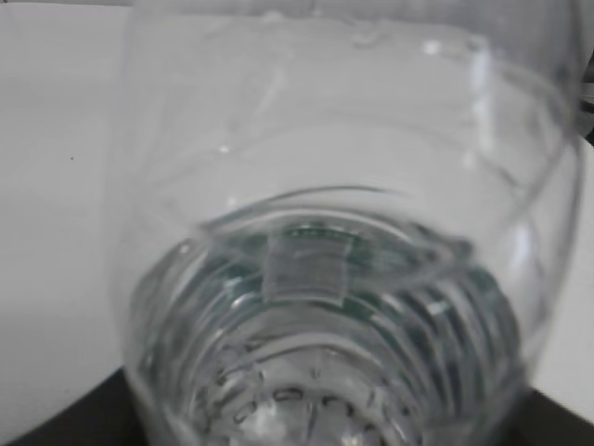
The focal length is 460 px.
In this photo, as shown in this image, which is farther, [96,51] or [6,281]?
[96,51]

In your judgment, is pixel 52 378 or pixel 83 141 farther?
pixel 83 141

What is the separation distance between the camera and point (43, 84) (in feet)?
1.110

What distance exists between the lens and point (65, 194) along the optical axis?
0.766ft

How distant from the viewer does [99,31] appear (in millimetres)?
437

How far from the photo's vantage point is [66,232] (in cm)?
21.1

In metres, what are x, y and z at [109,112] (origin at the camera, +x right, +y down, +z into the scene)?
(-0.125, -0.064, 0.308)

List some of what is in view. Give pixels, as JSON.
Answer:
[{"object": "bottle", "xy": [325, 308]}]

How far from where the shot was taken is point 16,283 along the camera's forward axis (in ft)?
0.607

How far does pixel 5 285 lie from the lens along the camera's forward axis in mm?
184

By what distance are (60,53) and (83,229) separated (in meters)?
0.245

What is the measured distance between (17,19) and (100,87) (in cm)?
20.7

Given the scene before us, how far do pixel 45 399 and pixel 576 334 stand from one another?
19.2 centimetres

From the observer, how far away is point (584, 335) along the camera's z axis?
0.587 feet

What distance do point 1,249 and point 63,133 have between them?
10.6cm

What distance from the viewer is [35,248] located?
0.662ft

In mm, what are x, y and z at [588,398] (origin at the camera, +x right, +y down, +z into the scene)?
(100, 65, 158)
